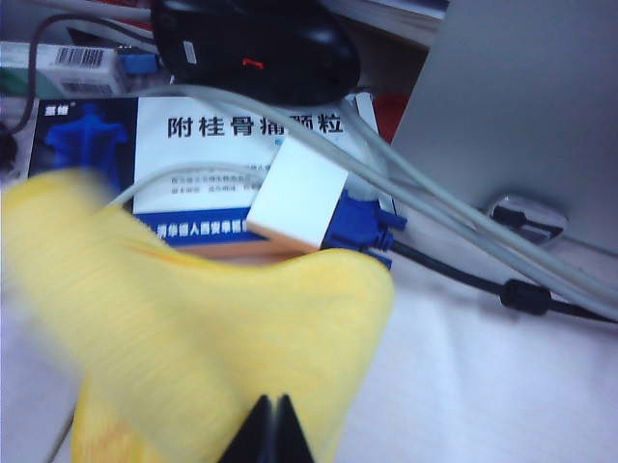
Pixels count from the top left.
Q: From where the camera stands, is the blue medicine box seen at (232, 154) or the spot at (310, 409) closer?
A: The spot at (310, 409)
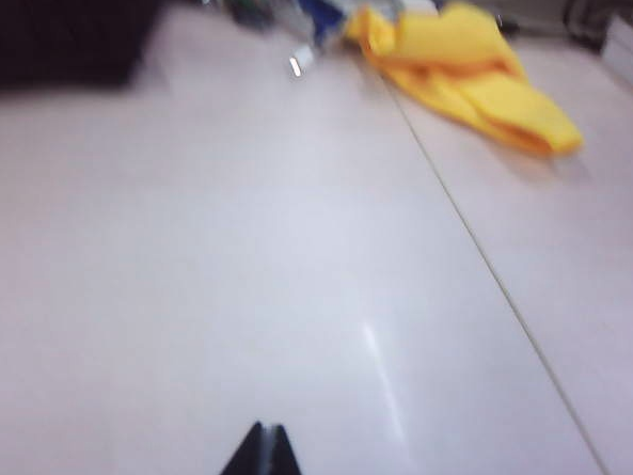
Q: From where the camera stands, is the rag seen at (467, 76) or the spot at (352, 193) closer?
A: The spot at (352, 193)
